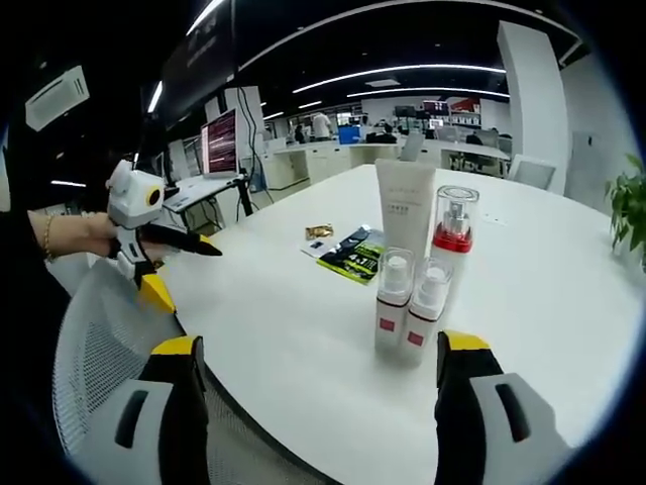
<question>Where along the depth axis is the spot at (371, 107), counting from the camera (cm)? Reply in plain English.</question>
<answer>Relative to the camera, the spot at (371, 107) sits at a depth of 518.6 cm.</answer>
<question>Where along the depth axis is the spot at (255, 413), counting from the camera (cm)? Reply in plain English.</question>
<answer>Relative to the camera, the spot at (255, 413) sits at a depth of 16.3 cm.</answer>
<question>Where along the depth axis is the spot at (229, 265), counting from the camera (cm)? Reply in plain English.</question>
<answer>Relative to the camera, the spot at (229, 265) sits at a depth of 43.8 cm.</answer>
<question>Where along the depth axis is the spot at (251, 404), counting from the camera (cm)? Reply in plain English.</question>
<answer>Relative to the camera, the spot at (251, 404) sits at a depth of 17.3 cm.</answer>
<question>Where along the depth axis is the spot at (195, 98), counting from the camera (cm)? Reply in plain English.</question>
<answer>Relative to the camera, the spot at (195, 98) sits at a depth of 51.8 cm.</answer>
<question>Where along the depth axis is the spot at (378, 70), counting from the camera (cm)? Reply in plain English.</question>
<answer>Relative to the camera, the spot at (378, 70) sits at a depth of 369.7 cm.</answer>
<question>does the camera sit more than 10 cm from the spot at (391, 290)
Reply YES or NO.</question>
<answer>YES</answer>
